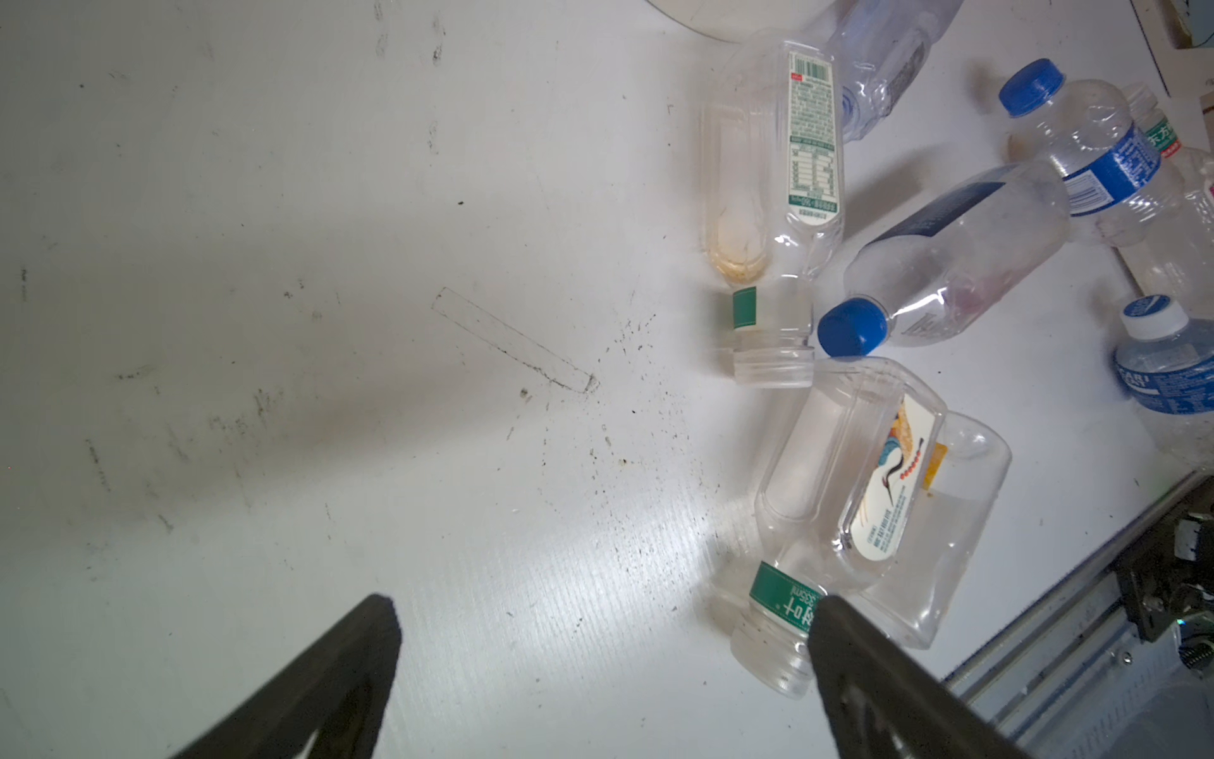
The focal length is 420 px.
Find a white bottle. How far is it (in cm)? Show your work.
Position in the image: (933, 272)
Edge pixels: (910, 216), (977, 317)
Size in the image = sqrt((977 - 910)^2 + (317 - 216)^2) = 121 px
Real size ≈ 6.5 cm
Depth = focal length * real size / size in the image = 420 * 6.5 / 121 = 22.6 cm
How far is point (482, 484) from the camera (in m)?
0.20
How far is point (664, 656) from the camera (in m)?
0.23
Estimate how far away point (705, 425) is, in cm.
24.2
